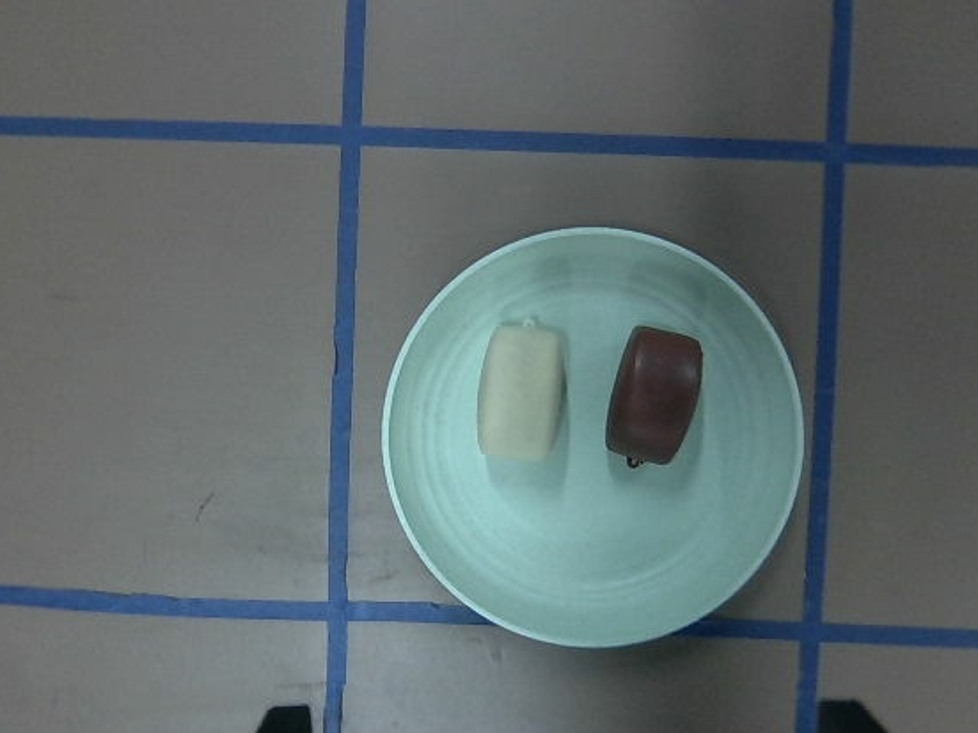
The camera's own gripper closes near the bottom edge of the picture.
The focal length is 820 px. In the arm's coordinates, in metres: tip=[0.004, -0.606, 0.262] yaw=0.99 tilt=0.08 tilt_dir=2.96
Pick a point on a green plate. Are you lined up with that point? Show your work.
Green plate: at (574, 549)
Where the gripper would land: (535, 525)
Gap right in the picture ≈ 0.020 m
Gap up in the picture ≈ -0.012 m
Picture right, in the arm's axes = (cos(yaw), sin(yaw)) = (cos(0.99), sin(0.99)) = (0.549, 0.836)
Picture up, in the arm's axes = (-sin(yaw), cos(yaw)) = (-0.836, 0.549)
Move = gap right * picture right + gap up * picture up = 0.020 * (0.549, 0.836) + (-0.012) * (-0.836, 0.549) = (0.021, 0.010) m
Target = tip + move = (0.004, -0.606) + (0.021, 0.010) = (0.025, -0.596) m
Distance to move = sqrt(0.021^2 + 0.010^2) = 0.023 m
Lined up (within 0.02 m)? 0.023 >= 0.02, so no
